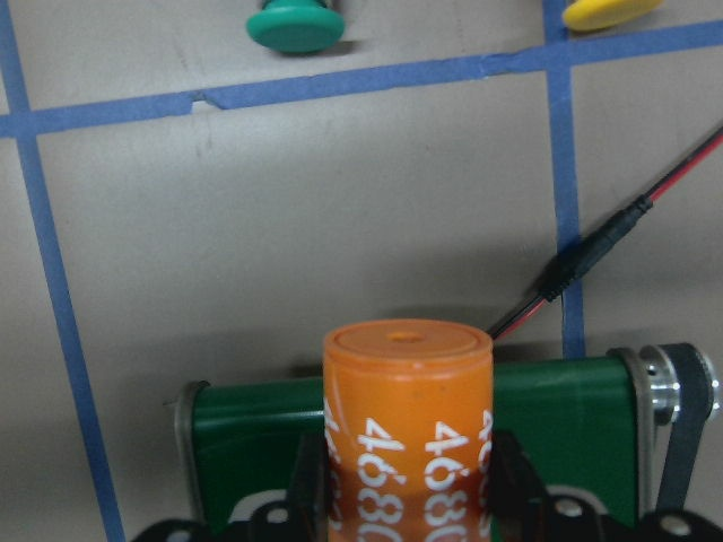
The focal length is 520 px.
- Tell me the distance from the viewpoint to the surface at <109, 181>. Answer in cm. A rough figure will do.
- 24 cm
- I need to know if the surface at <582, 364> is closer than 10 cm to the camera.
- no
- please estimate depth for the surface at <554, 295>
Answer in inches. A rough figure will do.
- 9 in
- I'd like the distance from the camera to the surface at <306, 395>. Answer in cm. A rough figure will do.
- 18 cm
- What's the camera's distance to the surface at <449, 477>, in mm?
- 130 mm
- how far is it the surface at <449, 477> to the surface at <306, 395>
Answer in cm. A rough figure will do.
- 7 cm
